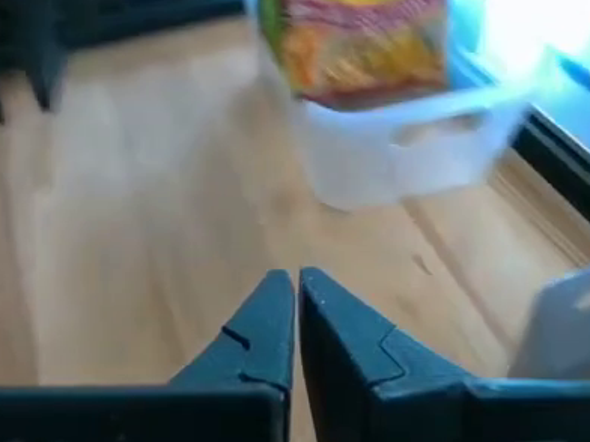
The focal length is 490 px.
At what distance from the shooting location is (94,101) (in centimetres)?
38.4

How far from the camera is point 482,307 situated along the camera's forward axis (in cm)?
26.6

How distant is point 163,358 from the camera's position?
0.244 m

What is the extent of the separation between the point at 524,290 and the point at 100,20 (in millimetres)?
417

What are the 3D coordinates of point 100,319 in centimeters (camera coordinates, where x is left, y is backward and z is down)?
(10.6, -25.7, 5.3)

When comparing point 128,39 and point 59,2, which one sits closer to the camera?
point 59,2

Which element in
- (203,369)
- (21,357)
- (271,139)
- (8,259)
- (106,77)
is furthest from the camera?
(106,77)

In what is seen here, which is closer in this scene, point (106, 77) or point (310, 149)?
point (310, 149)

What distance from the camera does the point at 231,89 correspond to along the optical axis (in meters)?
0.395

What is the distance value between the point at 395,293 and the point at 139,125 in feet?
0.744

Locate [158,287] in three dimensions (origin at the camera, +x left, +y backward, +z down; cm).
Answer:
(7.7, -27.1, 3.8)

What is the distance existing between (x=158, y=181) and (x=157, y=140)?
4.4 centimetres

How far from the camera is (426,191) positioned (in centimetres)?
32.1

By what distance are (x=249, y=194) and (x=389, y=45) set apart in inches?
5.69

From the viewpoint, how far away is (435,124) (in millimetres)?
286

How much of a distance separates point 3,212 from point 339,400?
1.008ft

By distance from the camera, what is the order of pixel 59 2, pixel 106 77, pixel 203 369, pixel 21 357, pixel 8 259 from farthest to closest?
1. pixel 106 77
2. pixel 8 259
3. pixel 21 357
4. pixel 59 2
5. pixel 203 369

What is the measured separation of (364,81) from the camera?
35.0 centimetres

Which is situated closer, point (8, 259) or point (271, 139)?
point (8, 259)

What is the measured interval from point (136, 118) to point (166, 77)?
0.188 ft

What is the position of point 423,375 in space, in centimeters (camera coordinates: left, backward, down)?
(-1.6, -6.3, 1.9)

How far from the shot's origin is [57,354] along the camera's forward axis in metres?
0.243

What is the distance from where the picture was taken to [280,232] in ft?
0.978
